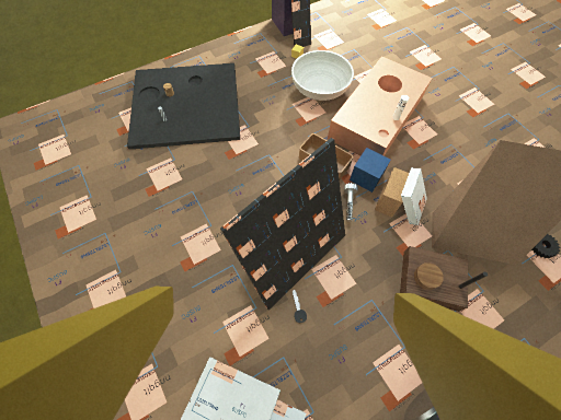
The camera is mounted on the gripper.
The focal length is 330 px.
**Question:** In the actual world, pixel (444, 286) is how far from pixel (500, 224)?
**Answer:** Roughly 12.4 cm

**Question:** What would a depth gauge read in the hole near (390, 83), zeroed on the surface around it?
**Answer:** Roughly 3.7 cm

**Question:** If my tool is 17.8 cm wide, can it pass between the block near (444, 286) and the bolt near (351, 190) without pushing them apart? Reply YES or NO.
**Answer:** NO

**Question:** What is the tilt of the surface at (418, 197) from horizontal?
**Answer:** Roughly 61°

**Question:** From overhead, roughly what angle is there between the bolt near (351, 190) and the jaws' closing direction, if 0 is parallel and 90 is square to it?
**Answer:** Roughly 84°

